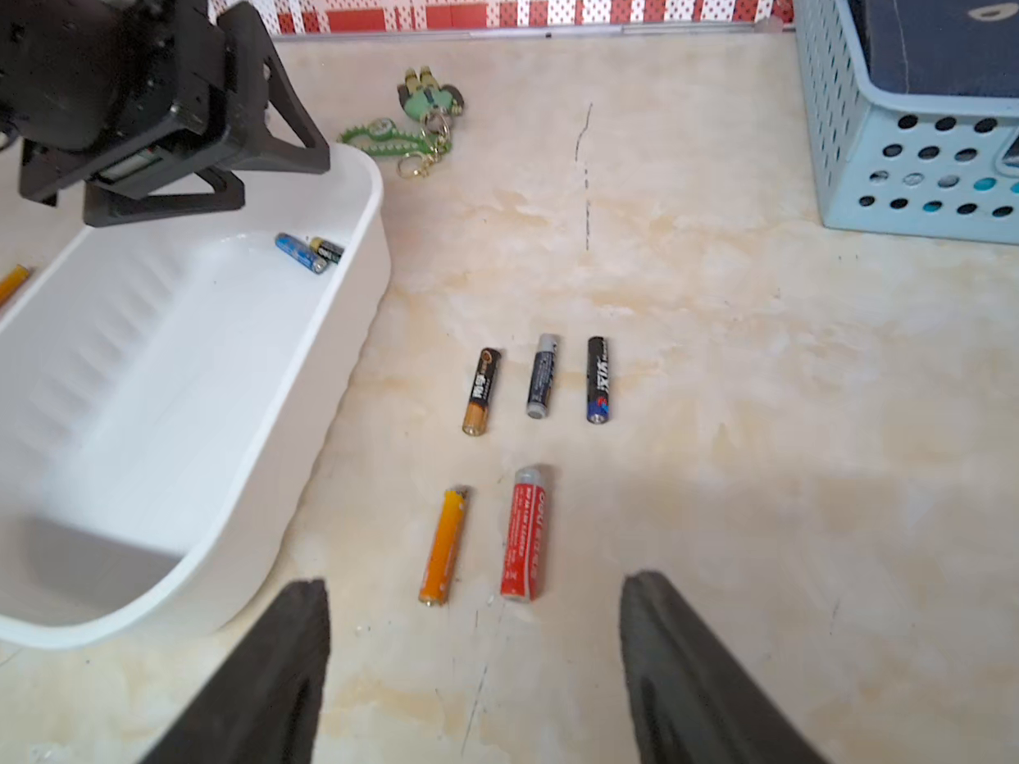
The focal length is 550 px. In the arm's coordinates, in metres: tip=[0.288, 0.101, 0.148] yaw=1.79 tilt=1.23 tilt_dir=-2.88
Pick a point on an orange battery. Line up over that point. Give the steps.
Orange battery: at (448, 530)
Going straight down, the gripper lands at: (525, 751)
Gap right in the image ≈ -0.026 m
Gap up in the image ≈ 0.070 m
Image right, in the arm's axes = (cos(yaw), sin(yaw)) = (cos(1.79), sin(1.79)) = (-0.217, 0.976)
Image up, in the arm's axes = (-sin(yaw), cos(yaw)) = (-0.976, -0.217)
Move = gap right · image right + gap up · image up = -0.026 · (-0.217, 0.976) + 0.070 · (-0.976, -0.217) = (-0.063, -0.041) m
New position = tip + move = (0.288, 0.101) + (-0.063, -0.041) = (0.225, 0.060) m
Distance to move = √((-0.063)² + (-0.041)²) = 0.075 m
Already lined up (within 0.02 m)? 0.075 ≥ 0.02, so no
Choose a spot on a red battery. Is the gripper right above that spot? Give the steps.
Red battery: at (525, 530)
Going straight down, the gripper lands at: (525, 751)
Gap right in the image ≈ 0.006 m
Gap up in the image ≈ 0.067 m
Image right, in the arm's axes = (cos(yaw), sin(yaw)) = (cos(1.79), sin(1.79)) = (-0.217, 0.976)
Image up, in the arm's axes = (-sin(yaw), cos(yaw)) = (-0.976, -0.217)
Move = gap right · image right + gap up · image up = 0.006 · (-0.217, 0.976) + 0.067 · (-0.976, -0.217) = (-0.067, -0.009) m
New position = tip + move = (0.288, 0.101) + (-0.067, -0.009) = (0.221, 0.092) m
Distance to move = √((-0.067)² + (-0.009)²) = 0.068 m
Lined up (within 0.02 m)? 0.068 ≥ 0.02, so no
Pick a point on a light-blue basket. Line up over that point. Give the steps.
Light-blue basket: at (913, 172)
Going straight down, the gripper lands at: (525, 751)
Gap right in the image ≈ 0.209 m
Gap up in the image ≈ 0.204 m
Image right, in the arm's axes = (cos(yaw), sin(yaw)) = (cos(1.79), sin(1.79)) = (-0.217, 0.976)
Image up, in the arm's axes = (-sin(yaw), cos(yaw)) = (-0.976, -0.217)
Move = gap right · image right + gap up · image up = 0.209 · (-0.217, 0.976) + 0.204 · (-0.976, -0.217) = (-0.244, 0.160) m
New position = tip + move = (0.288, 0.101) + (-0.244, 0.160) = (0.044, 0.261) m
Distance to move = √((-0.244)² + 0.160²) = 0.292 m
Already lined up (within 0.02 m)? 0.292 ≥ 0.02, so no
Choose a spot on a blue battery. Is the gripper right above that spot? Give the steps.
Blue battery: at (295, 247)
Going straight down, the gripper lands at: (525, 751)
Gap right in the image ≈ -0.128 m
Gap up in the image ≈ 0.241 m
Image right, in the arm's axes = (cos(yaw), sin(yaw)) = (cos(1.79), sin(1.79)) = (-0.217, 0.976)
Image up, in the arm's axes = (-sin(yaw), cos(yaw)) = (-0.976, -0.217)
Move = gap right · image right + gap up · image up = -0.128 · (-0.217, 0.976) + 0.241 · (-0.976, -0.217) = (-0.207, -0.177) m
New position = tip + move = (0.288, 0.101) + (-0.207, -0.177) = (0.081, -0.076) m
Distance to move = √((-0.207)² + (-0.177)²) = 0.272 m
Lined up (within 0.02 m)? 0.272 ≥ 0.02, so no
